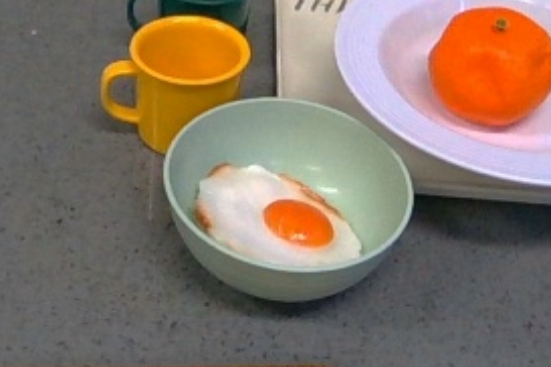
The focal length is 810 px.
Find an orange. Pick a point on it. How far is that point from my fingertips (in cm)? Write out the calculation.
Where the fingertips would meet: at (280, 210), depth ≈ 10.2 cm
Orange: at (493, 63), depth ≈ 46.6 cm
Forward = object depth - fingertip depth = 46.6 - 10.2 = 36.4 cm
Right of the fingertips ≈ 16.1 cm
Down from the fingertips ≈ -1.9 cm
Distance = √(forward² + right² + down²) = √(36.4² + 16.1² + (-1.9)²) = 39.8 cm
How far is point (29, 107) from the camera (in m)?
0.577
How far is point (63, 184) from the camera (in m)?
0.511
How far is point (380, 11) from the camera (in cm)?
52.3
